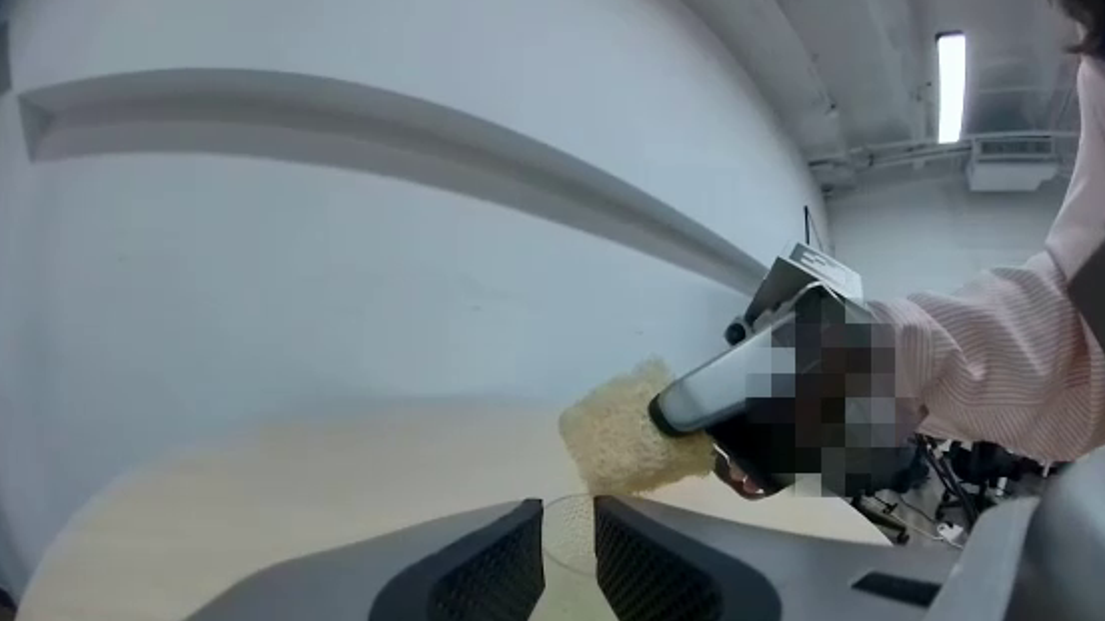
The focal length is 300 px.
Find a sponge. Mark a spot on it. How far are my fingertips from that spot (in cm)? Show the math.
Where the fingertips would meet: pixel (600, 487), depth ≈ 11.0 cm
Sponge: pixel (612, 438), depth ≈ 13.8 cm
Ahead = object depth - fingertip depth = 13.8 - 11.0 = 2.8 cm
Right of the fingertips ≈ 0.7 cm
Down from the fingertips ≈ -1.1 cm
Straight-line distance = √(ahead² + right² + down²) = √(2.8² + 0.7² + (-1.1)²) = 3.1 cm
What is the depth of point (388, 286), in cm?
62.0
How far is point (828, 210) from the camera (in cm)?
262.2
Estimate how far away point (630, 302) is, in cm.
106.9
